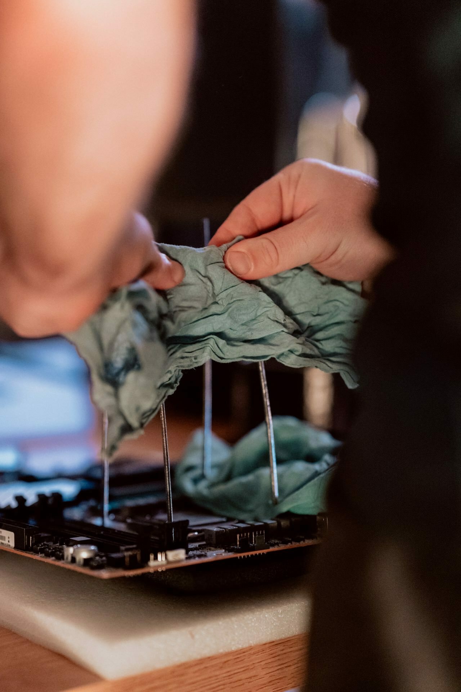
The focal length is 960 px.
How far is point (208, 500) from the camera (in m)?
0.656
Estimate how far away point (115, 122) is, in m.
0.427
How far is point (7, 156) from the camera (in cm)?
43.6
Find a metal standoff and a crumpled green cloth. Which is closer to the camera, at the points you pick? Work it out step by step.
Metal standoff: pixel (269, 434), depth ≈ 60.1 cm
Crumpled green cloth: pixel (211, 330), depth ≈ 51.3 cm
Comparison: 51.3 < 60.1
Closer to the camera: crumpled green cloth
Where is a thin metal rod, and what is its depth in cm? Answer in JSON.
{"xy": [208, 391], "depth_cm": 69.2}
